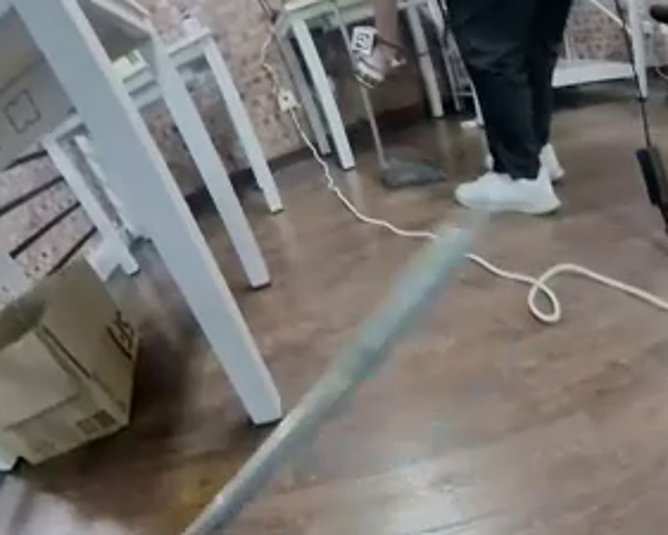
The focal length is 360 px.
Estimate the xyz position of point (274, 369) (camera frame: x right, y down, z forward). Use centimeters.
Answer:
(-10.9, 19.6, 67.5)

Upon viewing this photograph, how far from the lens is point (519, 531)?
0.343 meters

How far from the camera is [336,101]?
6.872 ft

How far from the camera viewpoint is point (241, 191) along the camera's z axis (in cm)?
198.3

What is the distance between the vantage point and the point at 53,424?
532 mm

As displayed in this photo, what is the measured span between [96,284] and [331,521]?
795mm

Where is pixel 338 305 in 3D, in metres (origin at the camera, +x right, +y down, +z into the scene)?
(0.012, 0.082, 0.814)

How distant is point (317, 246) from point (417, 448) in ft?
2.397

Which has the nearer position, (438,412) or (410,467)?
(410,467)

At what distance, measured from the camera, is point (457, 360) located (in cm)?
59.7

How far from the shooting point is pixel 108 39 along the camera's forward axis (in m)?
0.645

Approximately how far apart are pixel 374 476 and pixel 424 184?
3.485 feet

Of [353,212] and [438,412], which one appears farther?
[353,212]

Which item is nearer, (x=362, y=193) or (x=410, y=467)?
(x=410, y=467)

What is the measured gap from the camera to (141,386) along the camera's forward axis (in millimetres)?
725

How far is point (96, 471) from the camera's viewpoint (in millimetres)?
511

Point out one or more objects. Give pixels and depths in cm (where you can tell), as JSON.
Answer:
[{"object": "handle", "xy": [360, 345]}, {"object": "cardboard box", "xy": [51, 369], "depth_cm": 48.5}]

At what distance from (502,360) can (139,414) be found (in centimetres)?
70.3
